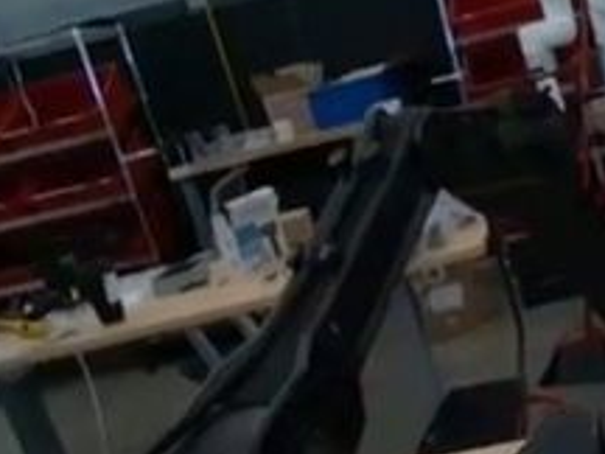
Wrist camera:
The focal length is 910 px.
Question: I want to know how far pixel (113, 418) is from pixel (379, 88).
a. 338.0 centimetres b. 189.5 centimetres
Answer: b

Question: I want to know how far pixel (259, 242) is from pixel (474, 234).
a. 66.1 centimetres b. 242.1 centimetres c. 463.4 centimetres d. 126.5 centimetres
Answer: a

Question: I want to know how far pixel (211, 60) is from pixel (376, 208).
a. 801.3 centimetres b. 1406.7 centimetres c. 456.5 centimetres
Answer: c

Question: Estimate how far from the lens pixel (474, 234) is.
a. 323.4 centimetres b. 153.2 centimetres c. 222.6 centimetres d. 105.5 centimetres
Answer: c

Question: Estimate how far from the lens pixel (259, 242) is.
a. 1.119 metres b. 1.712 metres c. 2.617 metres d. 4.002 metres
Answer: c

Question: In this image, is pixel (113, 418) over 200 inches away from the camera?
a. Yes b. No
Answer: b

